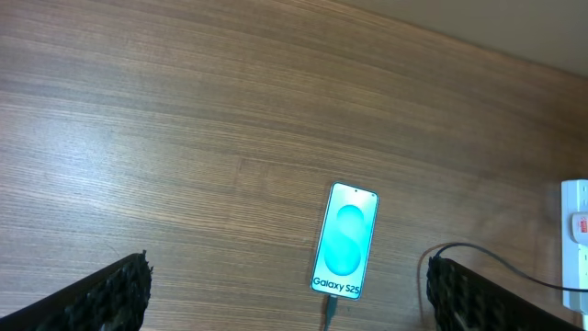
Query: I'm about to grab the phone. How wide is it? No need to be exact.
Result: About 70 mm
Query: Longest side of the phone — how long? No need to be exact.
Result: About 144 mm
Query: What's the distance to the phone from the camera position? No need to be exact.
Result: About 414 mm
